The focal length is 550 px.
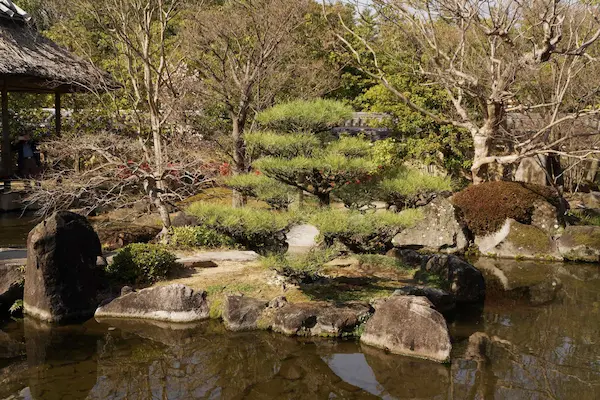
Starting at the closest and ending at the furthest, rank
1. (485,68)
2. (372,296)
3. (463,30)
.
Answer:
(372,296) → (463,30) → (485,68)

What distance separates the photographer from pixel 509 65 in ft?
48.4

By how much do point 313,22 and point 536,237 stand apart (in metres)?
15.0

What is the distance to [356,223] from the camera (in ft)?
29.5

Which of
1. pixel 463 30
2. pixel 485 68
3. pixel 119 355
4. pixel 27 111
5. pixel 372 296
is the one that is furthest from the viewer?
pixel 27 111

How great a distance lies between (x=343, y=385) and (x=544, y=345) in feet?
12.1

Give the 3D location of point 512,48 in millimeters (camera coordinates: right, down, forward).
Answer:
(5472, -3901, 14273)

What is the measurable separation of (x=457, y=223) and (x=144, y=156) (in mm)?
8972

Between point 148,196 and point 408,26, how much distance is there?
13129 mm

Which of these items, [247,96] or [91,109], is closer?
[247,96]

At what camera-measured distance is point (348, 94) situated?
1059 inches

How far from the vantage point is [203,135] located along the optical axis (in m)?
19.0

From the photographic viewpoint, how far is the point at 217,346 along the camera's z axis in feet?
29.1

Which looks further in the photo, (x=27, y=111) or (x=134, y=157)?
(x=27, y=111)

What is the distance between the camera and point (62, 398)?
23.2 feet

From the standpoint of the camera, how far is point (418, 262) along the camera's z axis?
511 inches

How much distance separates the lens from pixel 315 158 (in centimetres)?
949

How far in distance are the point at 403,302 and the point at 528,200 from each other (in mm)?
9109

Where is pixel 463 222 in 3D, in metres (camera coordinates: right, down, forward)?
(4.81, 0.66, 16.30)

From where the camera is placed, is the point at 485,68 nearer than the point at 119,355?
No

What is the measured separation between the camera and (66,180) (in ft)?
51.2

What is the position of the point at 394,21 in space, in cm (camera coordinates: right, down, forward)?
(300, -567, 1759)

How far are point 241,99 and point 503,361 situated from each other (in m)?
10.6
